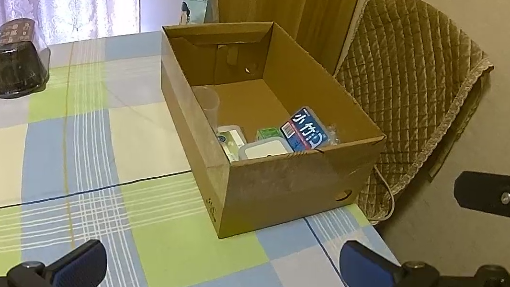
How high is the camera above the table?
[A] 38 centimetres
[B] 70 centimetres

A

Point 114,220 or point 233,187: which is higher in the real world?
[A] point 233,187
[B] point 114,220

A

